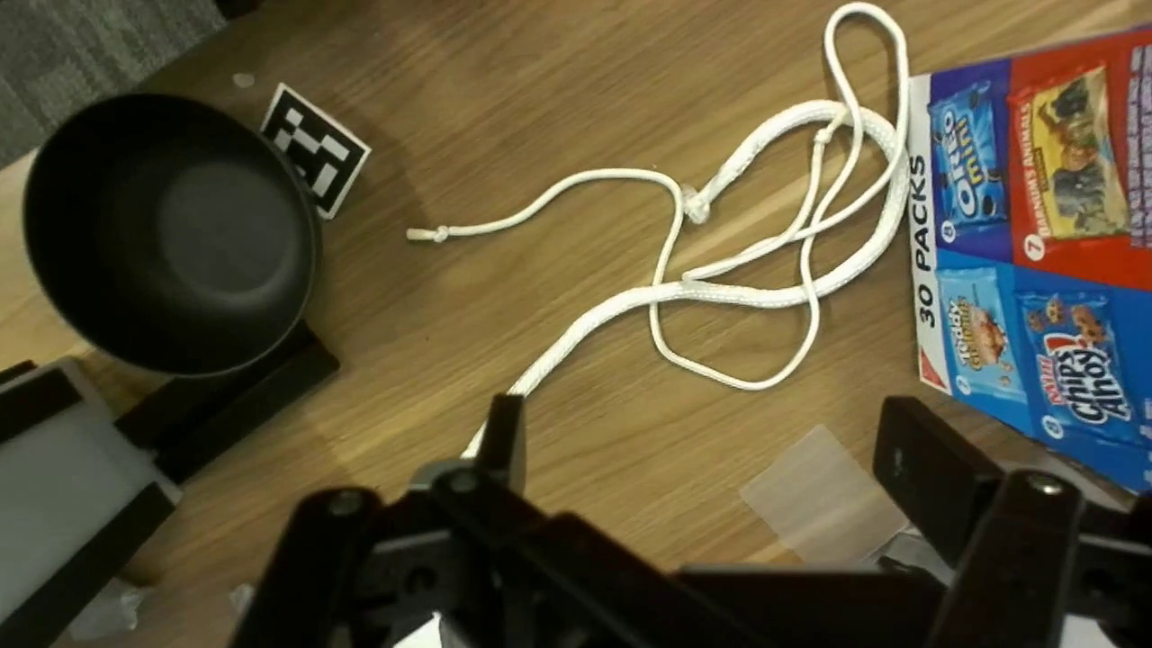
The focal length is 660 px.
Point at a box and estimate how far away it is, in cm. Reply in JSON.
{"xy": [1030, 136], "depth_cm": 36.0}
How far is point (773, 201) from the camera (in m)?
0.493
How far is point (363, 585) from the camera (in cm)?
9.9
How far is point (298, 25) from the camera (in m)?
0.436
